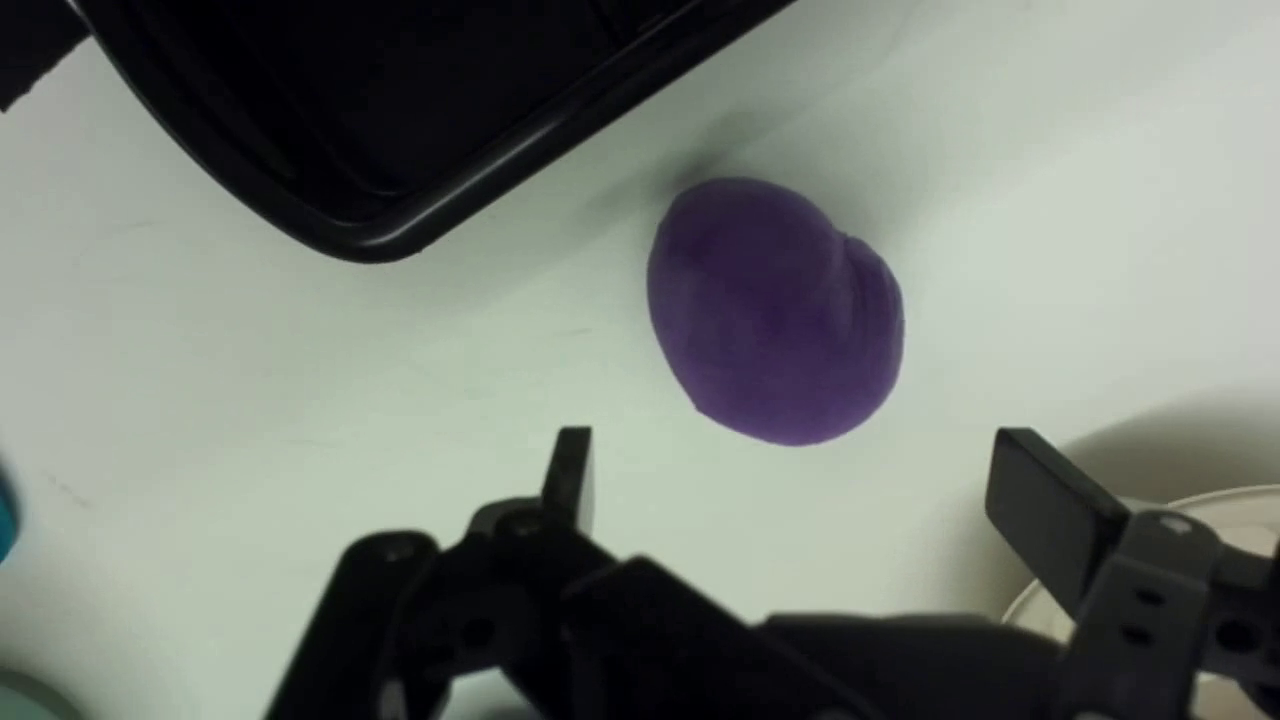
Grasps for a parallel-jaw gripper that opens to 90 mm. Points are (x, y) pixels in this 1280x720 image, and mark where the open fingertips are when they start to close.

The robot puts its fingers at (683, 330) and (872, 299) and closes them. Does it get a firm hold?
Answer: No

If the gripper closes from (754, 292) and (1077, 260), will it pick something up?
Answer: No

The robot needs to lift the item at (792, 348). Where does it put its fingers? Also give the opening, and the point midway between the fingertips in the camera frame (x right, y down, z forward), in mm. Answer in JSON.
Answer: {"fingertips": [[627, 325], [930, 282]], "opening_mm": 90, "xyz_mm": [39, -18, 219]}

